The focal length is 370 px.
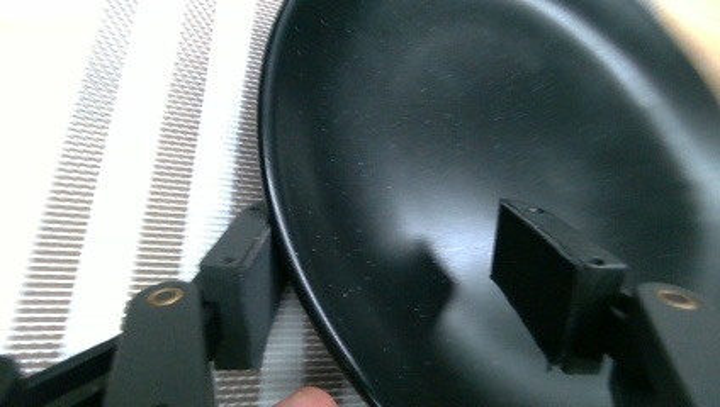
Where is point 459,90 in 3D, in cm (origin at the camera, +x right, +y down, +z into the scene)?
(3.9, -4.5, 14.7)

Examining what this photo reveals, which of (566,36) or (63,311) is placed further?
(566,36)

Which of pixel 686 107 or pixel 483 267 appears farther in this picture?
pixel 686 107

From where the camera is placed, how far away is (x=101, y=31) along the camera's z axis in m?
0.11

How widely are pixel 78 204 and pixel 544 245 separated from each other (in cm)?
11.6

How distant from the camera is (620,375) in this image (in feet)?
0.21

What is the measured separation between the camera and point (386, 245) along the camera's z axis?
3.96 inches

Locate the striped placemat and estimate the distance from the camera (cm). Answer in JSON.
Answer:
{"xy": [128, 160], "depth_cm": 10.5}

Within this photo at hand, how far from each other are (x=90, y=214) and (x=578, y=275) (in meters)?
0.12

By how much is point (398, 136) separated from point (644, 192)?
0.12 m

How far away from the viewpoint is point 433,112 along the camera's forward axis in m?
0.14

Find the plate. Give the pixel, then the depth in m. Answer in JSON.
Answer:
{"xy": [474, 128], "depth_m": 0.143}

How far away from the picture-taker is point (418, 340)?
92mm

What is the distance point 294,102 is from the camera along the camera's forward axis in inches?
3.69

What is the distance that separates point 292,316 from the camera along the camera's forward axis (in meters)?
0.11

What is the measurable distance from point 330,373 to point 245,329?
49 mm

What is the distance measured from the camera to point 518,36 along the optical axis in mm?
172

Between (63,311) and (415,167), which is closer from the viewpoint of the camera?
(63,311)

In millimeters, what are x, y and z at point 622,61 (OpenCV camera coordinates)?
(132, -72, 184)
